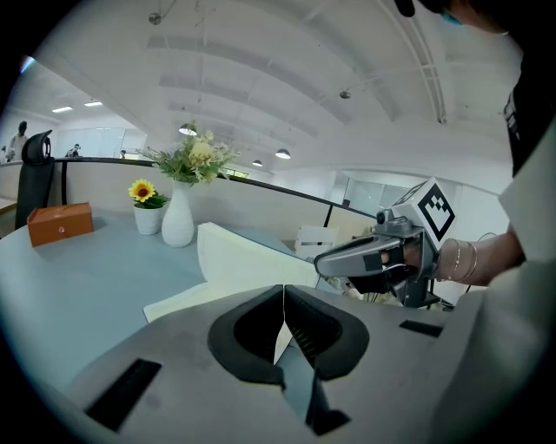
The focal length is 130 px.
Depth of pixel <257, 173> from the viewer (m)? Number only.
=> 5.106
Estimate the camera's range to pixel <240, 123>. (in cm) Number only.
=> 365.4
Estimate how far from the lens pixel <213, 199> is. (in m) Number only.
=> 0.605
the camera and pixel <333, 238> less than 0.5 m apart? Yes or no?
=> No.
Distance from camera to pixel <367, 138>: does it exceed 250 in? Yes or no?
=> No.
